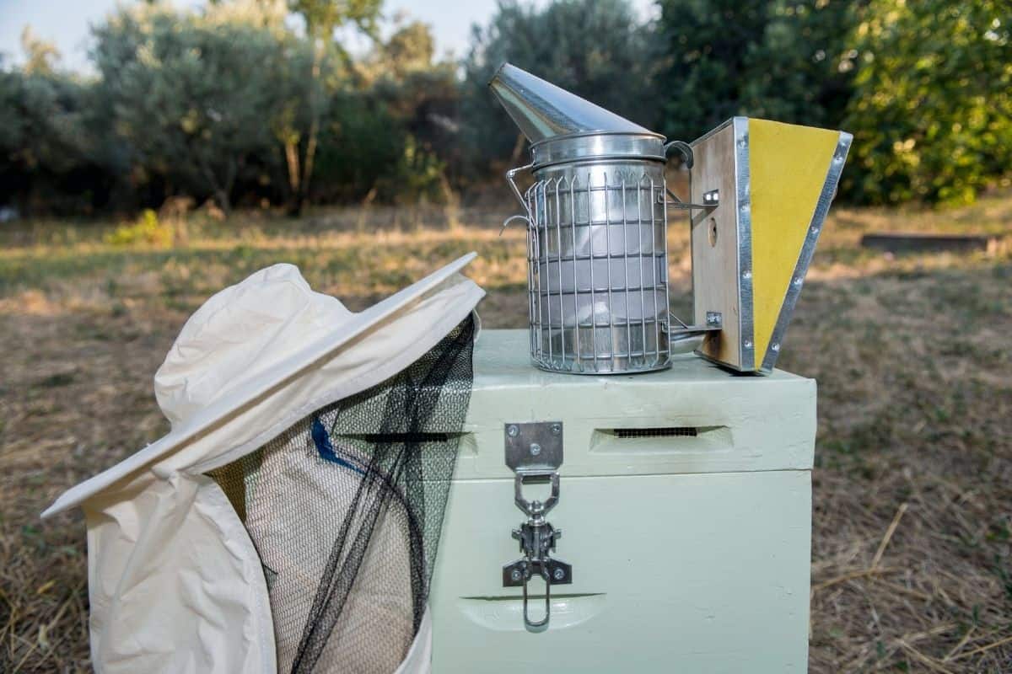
I need the actual distance from the smoker conical lid at (551, 108) to the wooden bellows board at (757, 231), not the on-screen one. Answer in inches. 7.0 in
Need depth of the metal latch from the camera. Answer in inches. 30.8 in
Checking: how far is the stainless steel smoker body from my camera right now in inches? 31.4 in
Estimate the distance from the camera to the beekeeper hat at (273, 359). Answer in inches. 29.7 in
What's the distance between the beekeeper hat at (273, 359) and the stainless steel smoker body at (590, 231) in inches? 9.7 in
Report the point-to-point distance between the spot at pixel (591, 362) and the metal latch at (535, 532). Answer in inches. 5.3 in
Report the depth value at the spot at pixel (587, 299). Answer in inches. 31.7 in
Range to the wooden bellows board at (757, 231) in inches? 31.2 in
